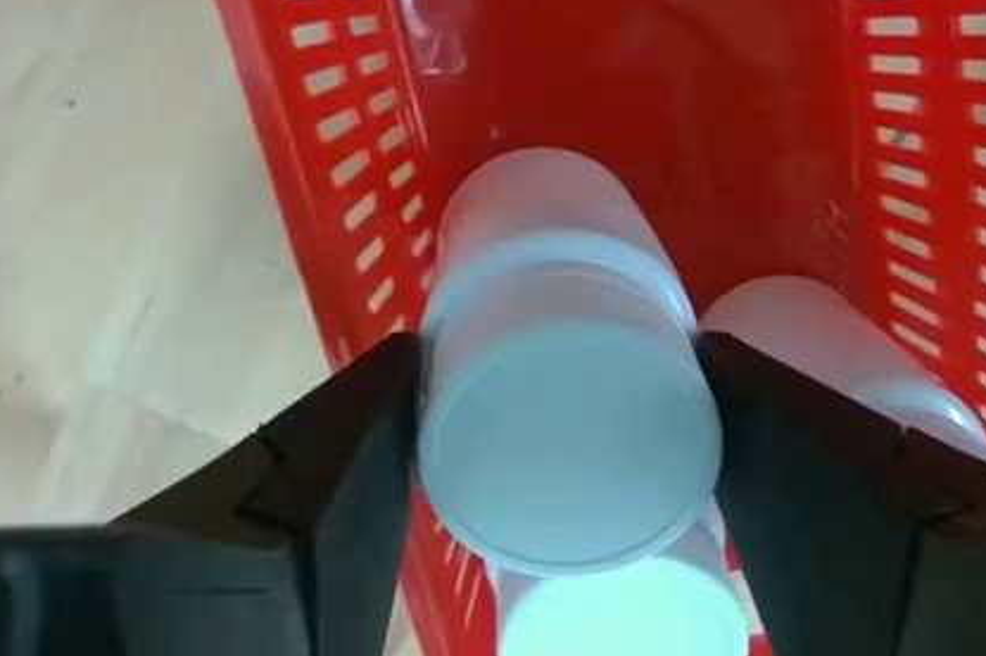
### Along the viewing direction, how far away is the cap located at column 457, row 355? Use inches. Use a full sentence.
The cap located at column 457, row 355 appears at a camera distance of 3.7 in.

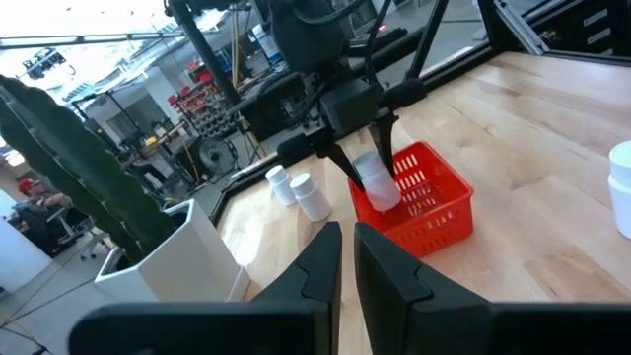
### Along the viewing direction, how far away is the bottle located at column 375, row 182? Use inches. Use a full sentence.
The bottle located at column 375, row 182 appears at a camera distance of 15.7 in.

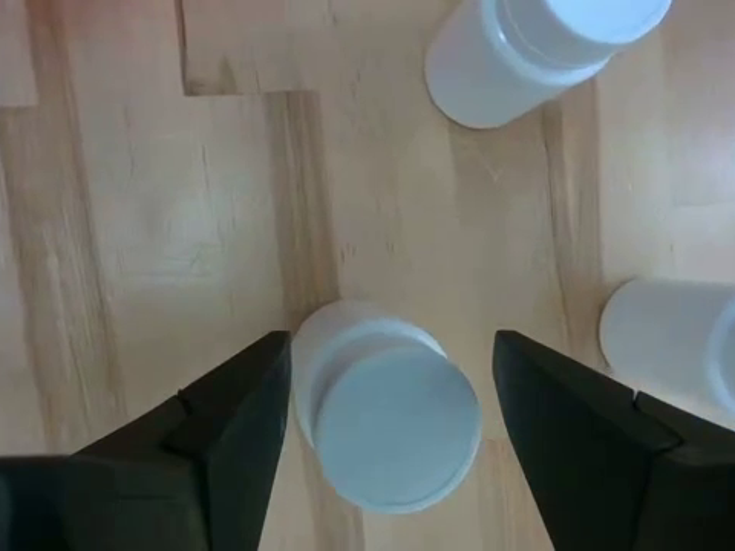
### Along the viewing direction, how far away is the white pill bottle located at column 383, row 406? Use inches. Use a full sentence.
The white pill bottle located at column 383, row 406 appears at a camera distance of 3.8 in.

